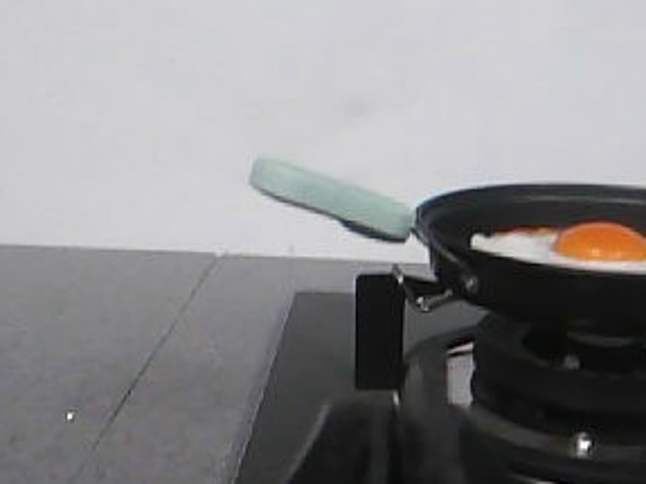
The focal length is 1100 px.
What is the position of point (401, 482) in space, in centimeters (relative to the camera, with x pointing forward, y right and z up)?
(11.3, 0.8, -2.5)

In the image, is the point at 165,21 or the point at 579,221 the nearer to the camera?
the point at 579,221

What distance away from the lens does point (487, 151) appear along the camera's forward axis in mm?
734

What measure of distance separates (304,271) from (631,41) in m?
0.261

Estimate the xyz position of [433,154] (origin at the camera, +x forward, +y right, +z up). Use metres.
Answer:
(0.737, 0.074, 0.059)

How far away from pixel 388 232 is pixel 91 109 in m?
0.397

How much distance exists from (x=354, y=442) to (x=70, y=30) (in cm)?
65.6

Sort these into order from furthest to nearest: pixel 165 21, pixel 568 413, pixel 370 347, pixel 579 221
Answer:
pixel 165 21 > pixel 579 221 > pixel 370 347 > pixel 568 413

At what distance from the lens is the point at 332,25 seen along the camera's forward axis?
28.33 inches

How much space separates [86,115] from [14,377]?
26.4 centimetres

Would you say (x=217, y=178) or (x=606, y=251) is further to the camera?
(x=217, y=178)

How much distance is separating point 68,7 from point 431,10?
9.21 inches

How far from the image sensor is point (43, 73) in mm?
741

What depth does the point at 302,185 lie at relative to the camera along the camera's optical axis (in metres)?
0.386

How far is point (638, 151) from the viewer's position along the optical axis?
28.63 inches

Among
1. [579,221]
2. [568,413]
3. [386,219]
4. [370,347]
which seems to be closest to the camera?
[386,219]

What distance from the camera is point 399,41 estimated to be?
28.32 inches

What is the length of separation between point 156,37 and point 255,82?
0.070 metres

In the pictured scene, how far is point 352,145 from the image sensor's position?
0.740 metres

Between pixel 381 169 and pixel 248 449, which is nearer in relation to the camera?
pixel 248 449

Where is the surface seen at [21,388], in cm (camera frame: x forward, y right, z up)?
(51.2, -13.5, -6.6)

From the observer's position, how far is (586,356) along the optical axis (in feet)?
1.470

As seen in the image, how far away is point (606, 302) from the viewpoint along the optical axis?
38.2cm
